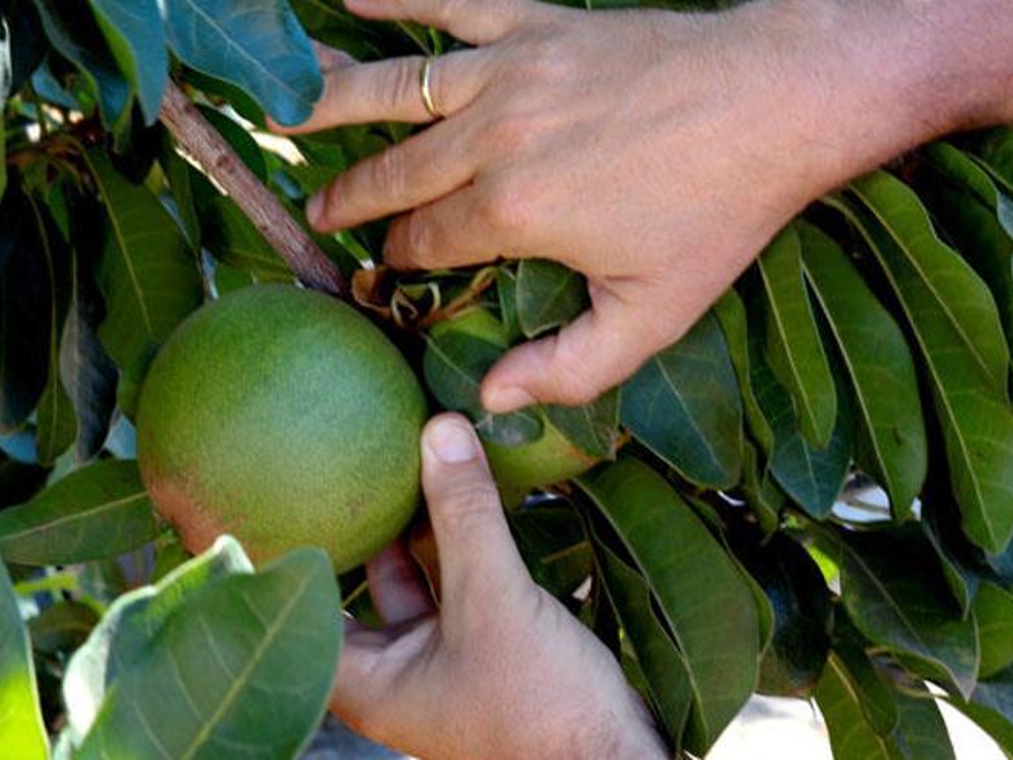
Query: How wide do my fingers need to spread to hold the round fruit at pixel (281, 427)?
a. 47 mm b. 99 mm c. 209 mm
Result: b
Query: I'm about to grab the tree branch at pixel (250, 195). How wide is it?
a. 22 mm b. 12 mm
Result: b
